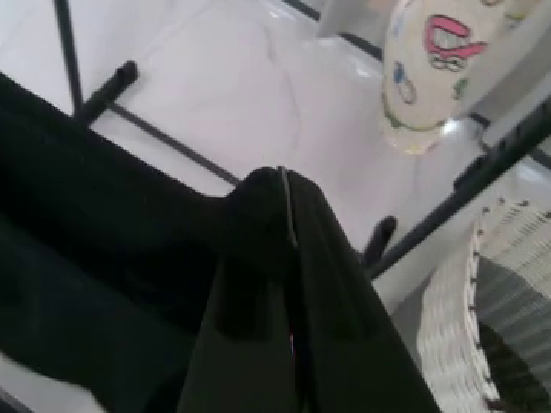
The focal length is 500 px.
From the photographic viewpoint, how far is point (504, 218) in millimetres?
769

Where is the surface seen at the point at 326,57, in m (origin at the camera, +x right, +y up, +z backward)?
(0.142, 0.419, -1.411)

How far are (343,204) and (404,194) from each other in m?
0.172

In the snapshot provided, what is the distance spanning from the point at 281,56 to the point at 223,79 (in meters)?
0.192

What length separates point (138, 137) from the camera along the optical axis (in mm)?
1154

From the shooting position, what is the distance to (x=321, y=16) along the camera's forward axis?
1.384m

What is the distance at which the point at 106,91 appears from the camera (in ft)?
3.781

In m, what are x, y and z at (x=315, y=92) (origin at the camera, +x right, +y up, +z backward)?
(0.106, 0.305, -1.345)

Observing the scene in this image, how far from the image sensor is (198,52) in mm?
1312

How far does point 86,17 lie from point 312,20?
62.9 centimetres

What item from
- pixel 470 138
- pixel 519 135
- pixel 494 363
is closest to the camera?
pixel 519 135

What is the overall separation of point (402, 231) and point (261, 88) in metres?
0.509

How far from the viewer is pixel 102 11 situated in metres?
1.299

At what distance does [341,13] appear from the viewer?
4.502ft

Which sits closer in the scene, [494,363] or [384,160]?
[494,363]

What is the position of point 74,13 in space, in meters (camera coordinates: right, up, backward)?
(-0.534, 0.515, -1.276)

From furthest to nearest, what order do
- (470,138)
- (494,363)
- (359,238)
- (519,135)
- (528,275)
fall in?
(470,138), (359,238), (494,363), (528,275), (519,135)

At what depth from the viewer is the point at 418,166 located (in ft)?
4.299

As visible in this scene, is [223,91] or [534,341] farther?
[223,91]

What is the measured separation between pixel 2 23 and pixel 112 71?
31.3cm

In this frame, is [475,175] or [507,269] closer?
[475,175]

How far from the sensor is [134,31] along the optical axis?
129.4 centimetres

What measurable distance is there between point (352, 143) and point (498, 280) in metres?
0.536
